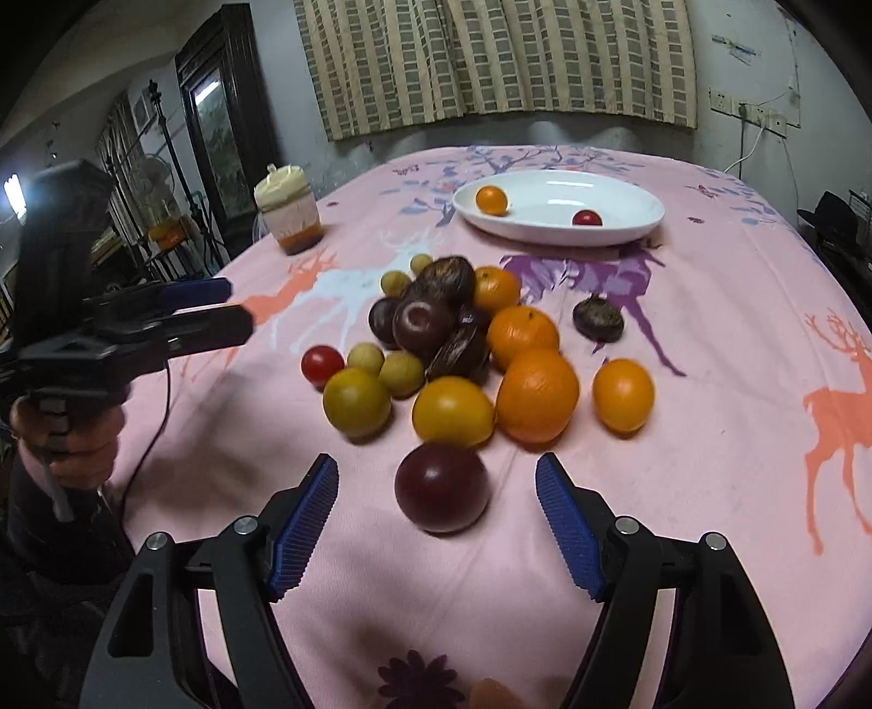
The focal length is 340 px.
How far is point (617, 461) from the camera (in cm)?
14.5
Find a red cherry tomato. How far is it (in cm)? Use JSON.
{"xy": [322, 360], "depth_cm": 21.1}
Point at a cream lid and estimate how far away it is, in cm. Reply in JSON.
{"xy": [283, 183], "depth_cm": 36.3}
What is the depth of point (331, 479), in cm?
10.8
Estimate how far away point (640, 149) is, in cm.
80.4
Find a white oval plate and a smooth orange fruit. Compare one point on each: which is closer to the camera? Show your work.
White oval plate: at (546, 200), depth: about 39.4 cm
Smooth orange fruit: at (537, 397), depth: about 14.4 cm
Comparison: 14.4 < 39.4
Closer to the camera: smooth orange fruit
